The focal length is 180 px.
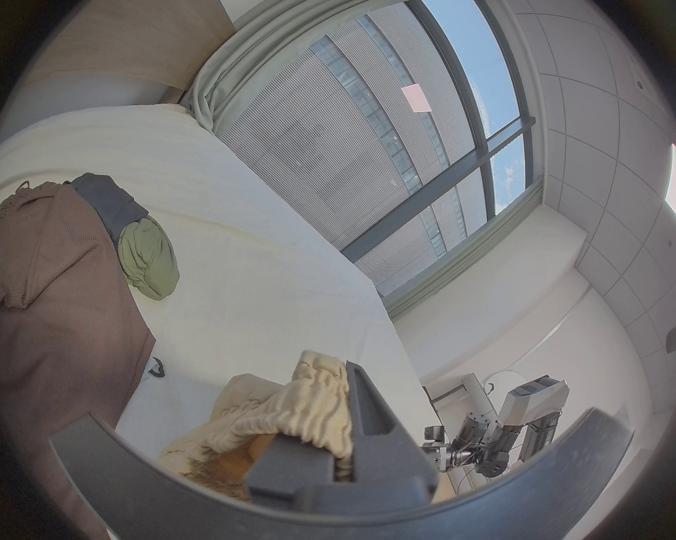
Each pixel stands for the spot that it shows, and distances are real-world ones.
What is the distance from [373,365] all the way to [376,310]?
23.10 inches

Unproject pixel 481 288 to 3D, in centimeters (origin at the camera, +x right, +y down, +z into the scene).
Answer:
(159.6, 20.2, 170.5)

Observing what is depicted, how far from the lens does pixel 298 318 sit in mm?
469

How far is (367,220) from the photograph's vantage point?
148.8 centimetres

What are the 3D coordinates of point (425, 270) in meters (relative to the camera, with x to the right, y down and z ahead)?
(0.909, 0.006, 1.787)

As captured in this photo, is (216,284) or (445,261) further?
(445,261)

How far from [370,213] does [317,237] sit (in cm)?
56.7

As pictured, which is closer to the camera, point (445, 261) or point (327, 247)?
point (327, 247)

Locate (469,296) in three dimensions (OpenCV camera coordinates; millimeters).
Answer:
(1459, 295, 1747)

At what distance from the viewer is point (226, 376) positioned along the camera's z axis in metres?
0.228

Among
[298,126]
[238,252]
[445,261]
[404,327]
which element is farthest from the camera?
[404,327]

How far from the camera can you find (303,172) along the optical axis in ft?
3.618

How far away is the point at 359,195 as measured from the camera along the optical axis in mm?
1321

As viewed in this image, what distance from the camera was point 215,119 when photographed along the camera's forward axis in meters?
0.654

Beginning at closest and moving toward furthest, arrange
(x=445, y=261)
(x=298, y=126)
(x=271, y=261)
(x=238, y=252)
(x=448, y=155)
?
(x=238, y=252) → (x=271, y=261) → (x=298, y=126) → (x=448, y=155) → (x=445, y=261)

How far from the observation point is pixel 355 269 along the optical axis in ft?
4.853

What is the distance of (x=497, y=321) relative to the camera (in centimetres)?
146.7

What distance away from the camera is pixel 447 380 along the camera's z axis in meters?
1.910

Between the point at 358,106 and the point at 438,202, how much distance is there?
0.998m

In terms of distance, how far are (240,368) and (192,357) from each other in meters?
0.081

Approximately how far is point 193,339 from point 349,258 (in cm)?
135.9

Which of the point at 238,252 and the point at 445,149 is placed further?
the point at 445,149

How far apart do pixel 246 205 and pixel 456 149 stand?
167.2 cm
